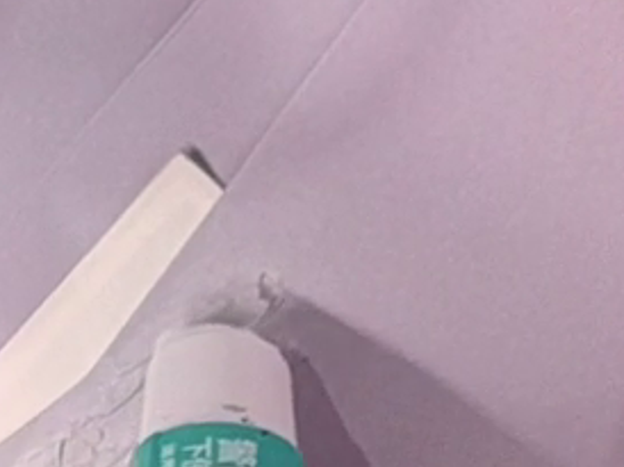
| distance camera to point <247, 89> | 0.12m |
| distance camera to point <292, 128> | 0.12m |
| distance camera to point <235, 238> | 0.12m |
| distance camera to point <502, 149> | 0.11m |
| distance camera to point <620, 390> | 0.11m |
